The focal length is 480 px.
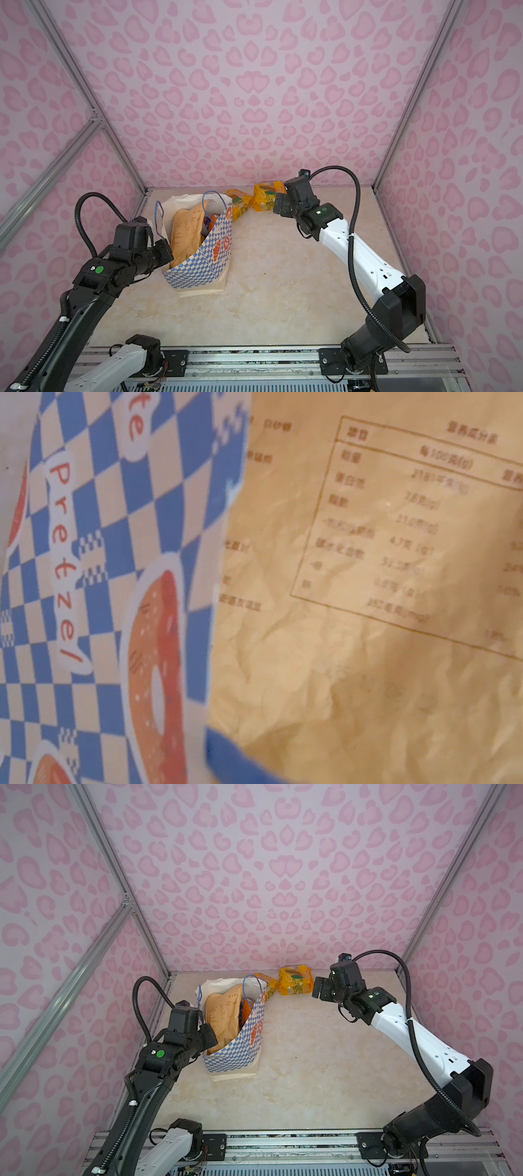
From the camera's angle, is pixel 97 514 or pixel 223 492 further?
pixel 97 514

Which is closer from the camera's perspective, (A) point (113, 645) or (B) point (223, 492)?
(B) point (223, 492)

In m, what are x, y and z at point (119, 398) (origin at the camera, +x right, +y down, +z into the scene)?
(-0.032, -0.039, 0.101)

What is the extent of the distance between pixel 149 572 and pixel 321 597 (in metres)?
0.089

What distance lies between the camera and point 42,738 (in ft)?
0.484

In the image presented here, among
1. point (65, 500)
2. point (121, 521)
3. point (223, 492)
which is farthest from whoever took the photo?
point (65, 500)

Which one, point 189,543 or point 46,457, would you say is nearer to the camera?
point 189,543

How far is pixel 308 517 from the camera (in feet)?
0.556

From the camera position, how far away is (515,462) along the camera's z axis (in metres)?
0.163

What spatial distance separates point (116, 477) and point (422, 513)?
103 millimetres

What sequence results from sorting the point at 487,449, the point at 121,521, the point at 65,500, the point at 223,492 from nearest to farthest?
the point at 223,492 < the point at 121,521 < the point at 65,500 < the point at 487,449

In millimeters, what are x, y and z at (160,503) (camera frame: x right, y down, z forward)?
(-20, -15, 92)

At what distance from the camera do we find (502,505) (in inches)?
6.51

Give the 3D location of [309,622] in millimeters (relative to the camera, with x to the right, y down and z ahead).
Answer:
(15, 12, 176)

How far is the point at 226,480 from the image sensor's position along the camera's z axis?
7.7 centimetres

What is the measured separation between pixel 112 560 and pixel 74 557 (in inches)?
0.92

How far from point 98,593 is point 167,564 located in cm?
3.3

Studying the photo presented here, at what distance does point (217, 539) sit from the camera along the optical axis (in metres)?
0.078

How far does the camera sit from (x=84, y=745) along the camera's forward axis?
0.396ft

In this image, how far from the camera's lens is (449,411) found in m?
0.163

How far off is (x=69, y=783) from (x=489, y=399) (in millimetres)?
165

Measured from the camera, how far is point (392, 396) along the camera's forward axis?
16.4 cm
